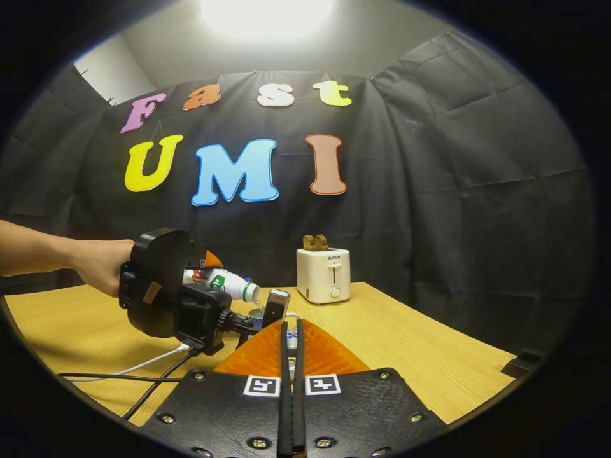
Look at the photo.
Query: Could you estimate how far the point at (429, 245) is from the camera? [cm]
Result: 61.3 cm.
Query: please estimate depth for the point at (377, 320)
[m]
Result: 0.369 m.
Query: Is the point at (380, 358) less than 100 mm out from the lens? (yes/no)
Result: No.
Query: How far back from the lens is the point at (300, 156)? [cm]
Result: 80.6 cm.
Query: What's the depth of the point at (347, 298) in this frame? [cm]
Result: 53.3 cm.
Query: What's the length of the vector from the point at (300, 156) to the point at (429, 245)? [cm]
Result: 63.9 cm.
